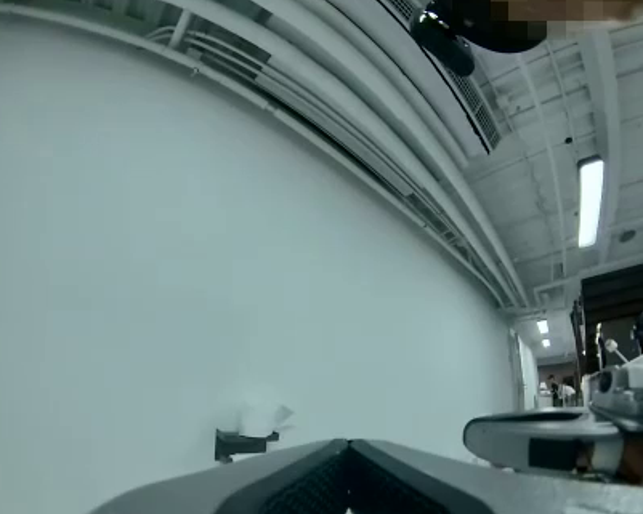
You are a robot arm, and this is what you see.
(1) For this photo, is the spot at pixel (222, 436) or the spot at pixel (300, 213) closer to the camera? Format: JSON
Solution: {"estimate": "spot at pixel (222, 436)"}
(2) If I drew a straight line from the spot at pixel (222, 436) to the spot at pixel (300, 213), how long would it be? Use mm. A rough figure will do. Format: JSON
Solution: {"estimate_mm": 942}
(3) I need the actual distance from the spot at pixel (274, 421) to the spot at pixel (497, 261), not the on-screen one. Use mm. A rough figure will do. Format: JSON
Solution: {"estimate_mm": 2837}
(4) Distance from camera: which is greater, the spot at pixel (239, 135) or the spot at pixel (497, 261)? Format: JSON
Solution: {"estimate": "spot at pixel (497, 261)"}
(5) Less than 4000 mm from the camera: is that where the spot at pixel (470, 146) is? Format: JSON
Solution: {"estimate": true}
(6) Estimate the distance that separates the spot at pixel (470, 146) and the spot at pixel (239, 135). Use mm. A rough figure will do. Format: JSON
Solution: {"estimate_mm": 1403}
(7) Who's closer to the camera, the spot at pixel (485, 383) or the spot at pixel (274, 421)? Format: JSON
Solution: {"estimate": "spot at pixel (274, 421)"}
